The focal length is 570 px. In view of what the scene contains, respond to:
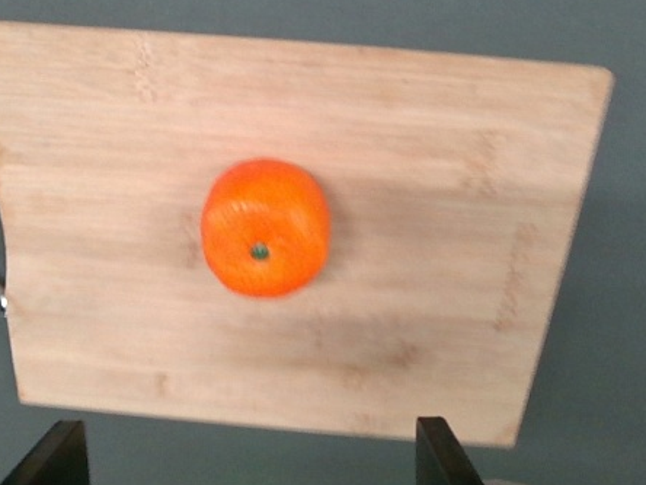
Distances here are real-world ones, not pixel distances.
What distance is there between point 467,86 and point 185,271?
18.6 cm

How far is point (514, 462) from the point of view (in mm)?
395

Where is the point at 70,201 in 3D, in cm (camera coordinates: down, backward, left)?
(-2.3, -31.2, 14.4)

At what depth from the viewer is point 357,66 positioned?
288 mm

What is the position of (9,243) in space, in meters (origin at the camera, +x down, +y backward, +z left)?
(0.001, -0.322, 0.186)

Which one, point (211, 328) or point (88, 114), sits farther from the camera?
point (211, 328)

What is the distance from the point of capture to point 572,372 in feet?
1.21

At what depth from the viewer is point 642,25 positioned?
296mm

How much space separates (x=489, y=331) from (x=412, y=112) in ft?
0.46

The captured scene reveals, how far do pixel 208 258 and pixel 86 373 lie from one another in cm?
14.9

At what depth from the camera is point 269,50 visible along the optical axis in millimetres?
285

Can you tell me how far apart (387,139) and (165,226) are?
133mm

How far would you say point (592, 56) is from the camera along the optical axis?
30.1cm

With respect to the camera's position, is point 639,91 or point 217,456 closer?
point 639,91

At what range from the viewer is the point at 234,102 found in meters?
0.29

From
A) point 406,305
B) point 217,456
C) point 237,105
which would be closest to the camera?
point 237,105

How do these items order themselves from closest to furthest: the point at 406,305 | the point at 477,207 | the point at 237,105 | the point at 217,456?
the point at 237,105 < the point at 477,207 < the point at 406,305 < the point at 217,456

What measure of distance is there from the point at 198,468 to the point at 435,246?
231mm

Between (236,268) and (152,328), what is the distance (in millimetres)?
107

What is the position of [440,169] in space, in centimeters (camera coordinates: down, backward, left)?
(-3.9, -30.7, -6.2)

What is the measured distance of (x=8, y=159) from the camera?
0.994ft

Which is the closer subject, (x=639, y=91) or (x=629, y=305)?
(x=639, y=91)

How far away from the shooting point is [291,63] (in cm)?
28.7
